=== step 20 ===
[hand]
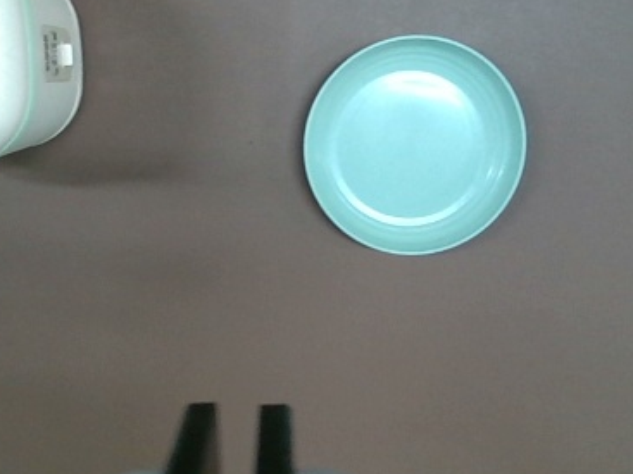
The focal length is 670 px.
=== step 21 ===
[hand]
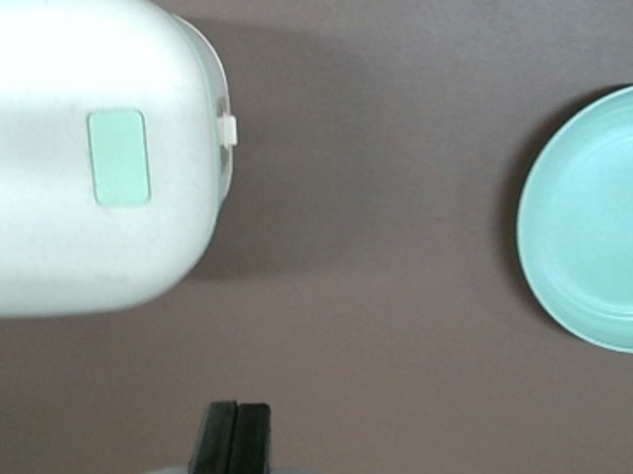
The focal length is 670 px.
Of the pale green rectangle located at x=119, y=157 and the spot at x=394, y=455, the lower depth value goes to the pale green rectangle located at x=119, y=157.
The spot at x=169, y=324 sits 513 mm from the camera.
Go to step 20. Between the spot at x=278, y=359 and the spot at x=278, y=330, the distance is 31 mm.
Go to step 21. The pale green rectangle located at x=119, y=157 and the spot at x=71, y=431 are 322 mm apart.
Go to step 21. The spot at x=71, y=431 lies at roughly 534 mm from the camera.
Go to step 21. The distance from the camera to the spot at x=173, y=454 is 540 mm.
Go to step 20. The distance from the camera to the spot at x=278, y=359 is 666 mm.
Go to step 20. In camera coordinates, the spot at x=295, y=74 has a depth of 602 mm.
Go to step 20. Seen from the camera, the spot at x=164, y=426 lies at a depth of 681 mm.
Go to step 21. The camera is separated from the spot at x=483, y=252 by 504 mm.
